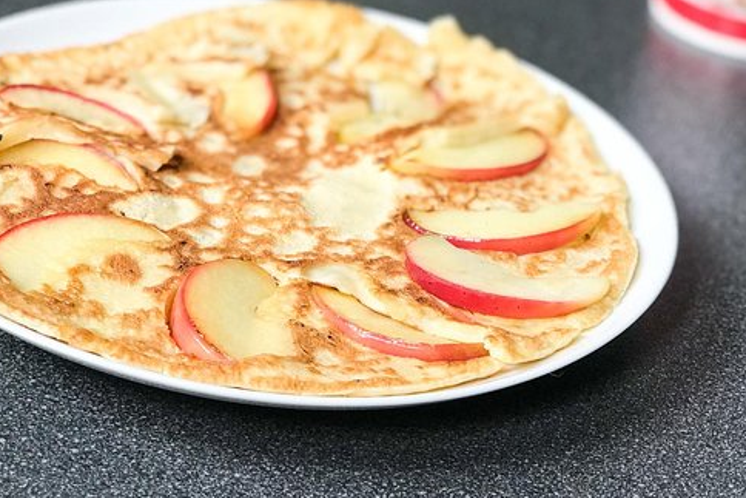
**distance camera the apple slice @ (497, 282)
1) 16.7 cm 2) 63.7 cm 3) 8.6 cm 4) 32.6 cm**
2

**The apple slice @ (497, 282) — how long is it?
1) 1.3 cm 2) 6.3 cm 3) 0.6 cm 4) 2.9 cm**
2

